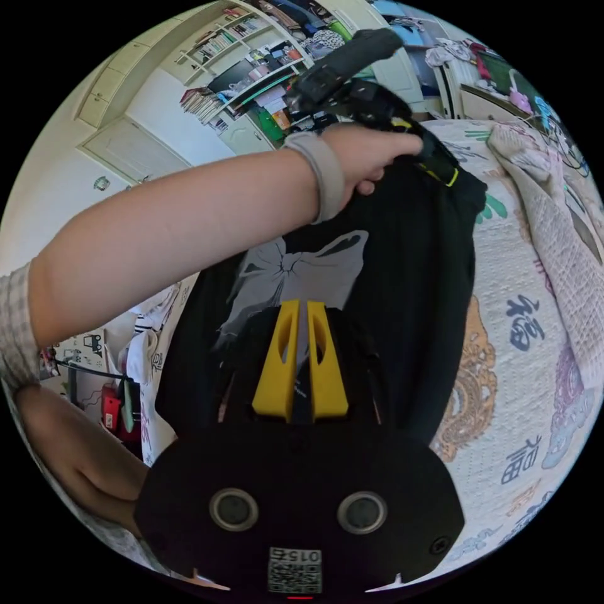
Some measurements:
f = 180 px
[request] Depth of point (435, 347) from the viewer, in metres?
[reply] It's 0.138 metres away.
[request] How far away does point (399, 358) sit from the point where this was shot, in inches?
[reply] 6.0 inches, roughly.
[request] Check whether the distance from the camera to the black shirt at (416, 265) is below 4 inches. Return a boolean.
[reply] false
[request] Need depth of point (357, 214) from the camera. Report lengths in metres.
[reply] I'd say 0.231 metres.
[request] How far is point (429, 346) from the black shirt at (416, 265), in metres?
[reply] 0.090 metres
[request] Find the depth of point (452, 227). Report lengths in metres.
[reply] Somewhere near 0.157 metres.
